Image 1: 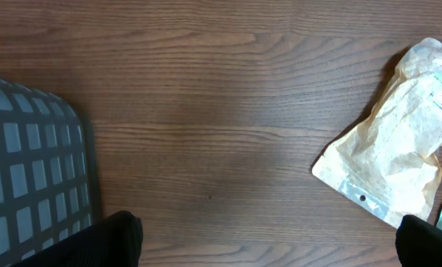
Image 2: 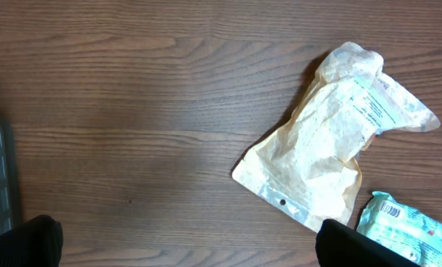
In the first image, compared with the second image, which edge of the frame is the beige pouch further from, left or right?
left

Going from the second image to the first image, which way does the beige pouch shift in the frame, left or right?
right

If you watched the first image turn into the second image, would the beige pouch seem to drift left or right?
left

